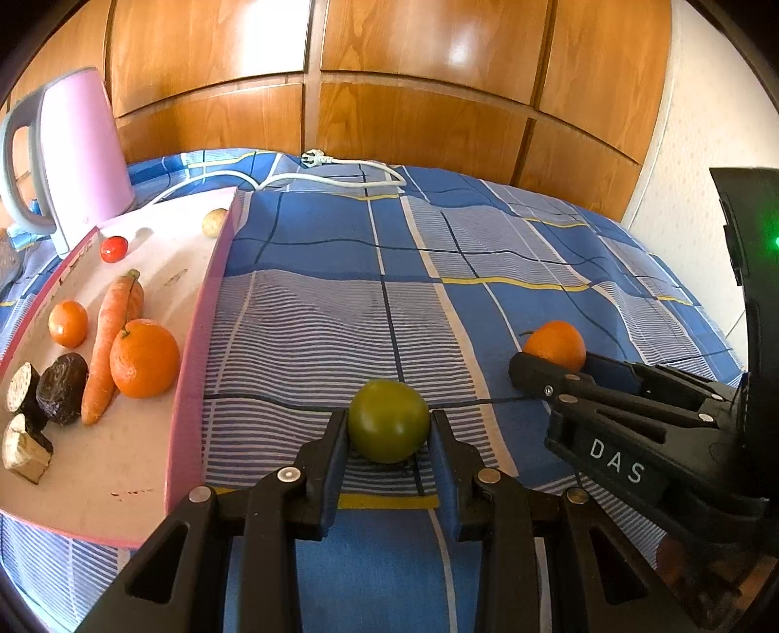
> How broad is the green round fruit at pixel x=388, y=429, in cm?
3.1 centimetres
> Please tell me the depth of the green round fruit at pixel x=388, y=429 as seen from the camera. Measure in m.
0.104 metres
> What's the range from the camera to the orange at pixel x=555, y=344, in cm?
14.0 centimetres
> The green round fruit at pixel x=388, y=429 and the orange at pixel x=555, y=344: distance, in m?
0.100 metres
